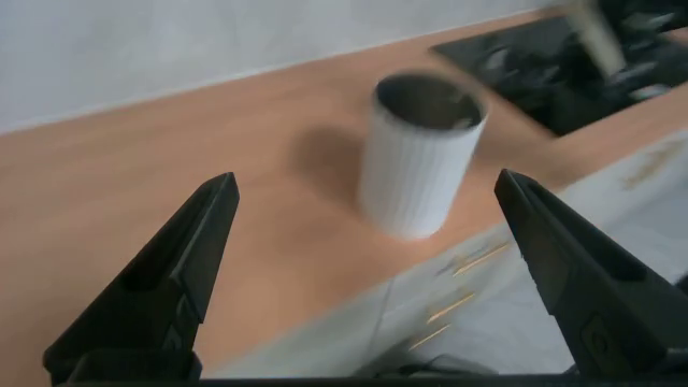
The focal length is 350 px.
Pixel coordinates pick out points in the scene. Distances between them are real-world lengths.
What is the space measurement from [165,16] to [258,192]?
396 millimetres

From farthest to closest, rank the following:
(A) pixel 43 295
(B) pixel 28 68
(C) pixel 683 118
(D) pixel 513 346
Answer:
(D) pixel 513 346
(C) pixel 683 118
(B) pixel 28 68
(A) pixel 43 295

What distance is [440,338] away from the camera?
1248 millimetres

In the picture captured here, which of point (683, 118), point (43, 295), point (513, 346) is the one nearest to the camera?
point (43, 295)

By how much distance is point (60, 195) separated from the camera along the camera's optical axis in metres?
0.558

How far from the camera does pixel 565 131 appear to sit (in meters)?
0.771

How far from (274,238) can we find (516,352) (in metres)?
1.147

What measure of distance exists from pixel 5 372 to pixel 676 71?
1584 mm

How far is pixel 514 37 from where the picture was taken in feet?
3.494

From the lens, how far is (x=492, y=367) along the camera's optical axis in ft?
4.000

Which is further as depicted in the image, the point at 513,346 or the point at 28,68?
the point at 513,346

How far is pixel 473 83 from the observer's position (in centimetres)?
86.7

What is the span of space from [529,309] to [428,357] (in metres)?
0.468

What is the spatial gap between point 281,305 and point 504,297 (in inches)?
46.29

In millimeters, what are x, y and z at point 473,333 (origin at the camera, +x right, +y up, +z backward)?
(476, -502, -1272)

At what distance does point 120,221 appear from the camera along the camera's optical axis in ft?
1.747

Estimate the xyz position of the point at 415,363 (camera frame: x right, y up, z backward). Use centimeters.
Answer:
(24.2, -56.4, -117.1)

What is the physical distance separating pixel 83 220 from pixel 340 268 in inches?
15.81

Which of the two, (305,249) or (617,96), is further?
(617,96)

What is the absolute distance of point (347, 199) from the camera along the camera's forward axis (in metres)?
0.592

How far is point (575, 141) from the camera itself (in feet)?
2.480

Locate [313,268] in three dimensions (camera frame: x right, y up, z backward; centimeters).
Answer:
(-4.4, -10.3, -50.5)

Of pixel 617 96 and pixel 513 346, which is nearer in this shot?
pixel 617 96
